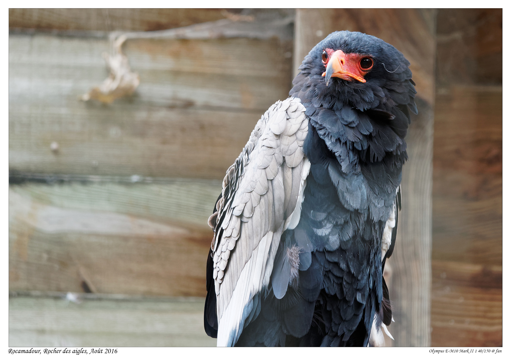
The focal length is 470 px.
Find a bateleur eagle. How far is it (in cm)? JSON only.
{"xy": [314, 204], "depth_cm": 54.8}
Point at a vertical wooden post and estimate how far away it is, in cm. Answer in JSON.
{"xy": [418, 141], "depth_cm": 66.1}
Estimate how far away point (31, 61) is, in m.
0.631
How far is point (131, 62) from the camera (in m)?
0.669
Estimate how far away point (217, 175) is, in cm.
71.8
